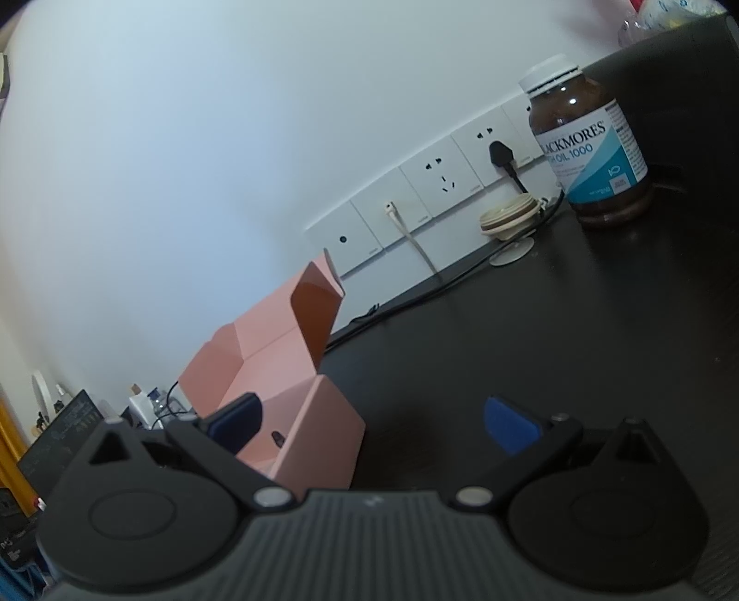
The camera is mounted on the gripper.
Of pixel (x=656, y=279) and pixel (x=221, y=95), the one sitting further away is pixel (x=221, y=95).
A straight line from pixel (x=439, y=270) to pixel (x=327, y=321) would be 0.243 m long.
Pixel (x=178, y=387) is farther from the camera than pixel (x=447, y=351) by 0.429 m.
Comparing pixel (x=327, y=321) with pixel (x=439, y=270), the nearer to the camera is pixel (x=327, y=321).
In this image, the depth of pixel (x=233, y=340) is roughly 0.403 m.
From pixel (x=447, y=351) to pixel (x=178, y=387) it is 0.693 m.
